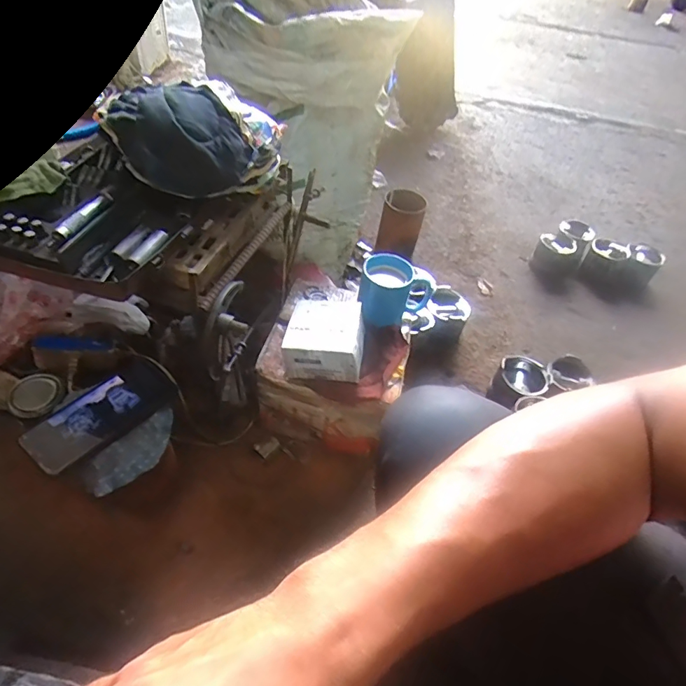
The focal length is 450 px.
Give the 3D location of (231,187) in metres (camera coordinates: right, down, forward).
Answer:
(-0.140, -0.194, 0.567)

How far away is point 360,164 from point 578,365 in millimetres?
613

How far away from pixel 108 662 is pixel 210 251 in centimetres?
51.5

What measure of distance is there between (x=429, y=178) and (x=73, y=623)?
1400 mm

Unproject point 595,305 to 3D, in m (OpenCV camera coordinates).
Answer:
(0.627, -0.093, 1.125)

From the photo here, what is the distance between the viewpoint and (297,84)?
79.9 cm

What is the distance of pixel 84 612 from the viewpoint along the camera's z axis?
0.59 m

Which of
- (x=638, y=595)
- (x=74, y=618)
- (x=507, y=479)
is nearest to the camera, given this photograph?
(x=507, y=479)

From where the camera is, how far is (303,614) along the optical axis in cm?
19.2

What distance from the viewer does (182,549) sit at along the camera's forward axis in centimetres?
64.7

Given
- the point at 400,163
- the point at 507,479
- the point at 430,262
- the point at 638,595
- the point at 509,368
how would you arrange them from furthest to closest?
the point at 400,163 → the point at 430,262 → the point at 509,368 → the point at 638,595 → the point at 507,479

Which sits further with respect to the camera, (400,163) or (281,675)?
(400,163)

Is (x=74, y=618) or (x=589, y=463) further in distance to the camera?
(x=74, y=618)

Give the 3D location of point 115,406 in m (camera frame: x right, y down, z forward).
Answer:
(-0.278, 0.077, 0.553)

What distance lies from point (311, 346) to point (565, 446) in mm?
414

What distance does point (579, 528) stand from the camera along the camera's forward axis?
23.2 cm

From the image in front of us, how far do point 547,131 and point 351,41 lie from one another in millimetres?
1295

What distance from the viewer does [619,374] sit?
1.00m

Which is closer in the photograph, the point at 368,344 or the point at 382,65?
the point at 368,344

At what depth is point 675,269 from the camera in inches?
49.23

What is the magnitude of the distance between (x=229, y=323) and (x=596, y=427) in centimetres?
41.1

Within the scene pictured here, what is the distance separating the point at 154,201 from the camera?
0.56 m

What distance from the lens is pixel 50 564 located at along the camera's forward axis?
612 mm
